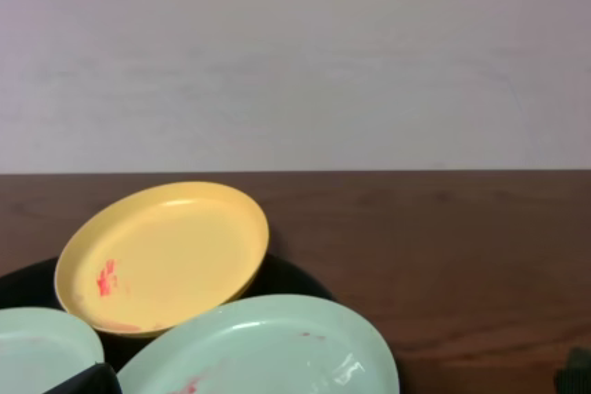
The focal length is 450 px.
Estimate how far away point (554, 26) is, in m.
0.51
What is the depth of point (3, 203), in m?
0.57
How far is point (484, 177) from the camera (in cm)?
58.6
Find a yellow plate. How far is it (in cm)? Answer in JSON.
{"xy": [161, 254], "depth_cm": 40.8}
